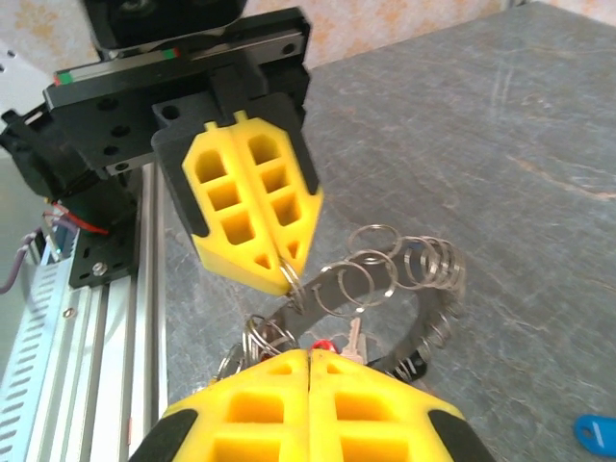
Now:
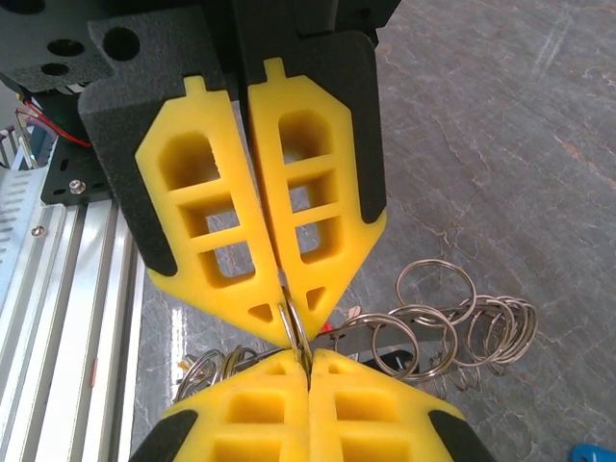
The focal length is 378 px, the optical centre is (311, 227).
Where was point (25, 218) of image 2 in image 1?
[56, 305]
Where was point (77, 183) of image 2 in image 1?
[99, 265]
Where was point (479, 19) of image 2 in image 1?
[427, 74]
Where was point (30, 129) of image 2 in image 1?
[54, 228]
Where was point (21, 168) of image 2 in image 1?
[49, 263]
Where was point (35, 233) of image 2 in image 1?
[66, 315]
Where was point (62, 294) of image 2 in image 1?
[94, 363]
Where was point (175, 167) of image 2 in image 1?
moved
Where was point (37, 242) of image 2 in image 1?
[68, 322]
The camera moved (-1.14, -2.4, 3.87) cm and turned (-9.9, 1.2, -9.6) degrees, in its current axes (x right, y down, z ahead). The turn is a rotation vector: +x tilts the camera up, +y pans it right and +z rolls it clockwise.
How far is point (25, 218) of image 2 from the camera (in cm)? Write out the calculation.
Match in image 1: (56, 305)
Lens distortion: small
Without the rotation = (56, 305) rotated by (9.9, -1.2, 9.6) degrees = (43, 195)
Disparity in y = 195 − 218 = -23 px
Pixels from centre = 195 − 227 = -32 px
Depth = (focal length × move down − pixels from centre × move ahead) / disparity = (378 × (-2.4) − (-32) × 3.87) / (-23) = (-907.2 − (-123.84)) / (-23) = -783.36 / (-23) = 34.1 cm
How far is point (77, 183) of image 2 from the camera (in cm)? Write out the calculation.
Match in image 1: (99, 265)
Lens distortion: small
Without the rotation = (99, 265) rotated by (9.9, -1.2, 9.6) degrees = (89, 163)
Disparity in y = 163 − 183 = -20 px
Pixels from centre = 163 − 227 = -64 px
Depth = (focal length × move down − pixels from centre × move ahead) / disparity = (378 × (-2.4) − (-64) × 3.87) / (-20) = (-907.2 − (-247.68)) / (-20) = -659.52 / (-20) = 33.0 cm
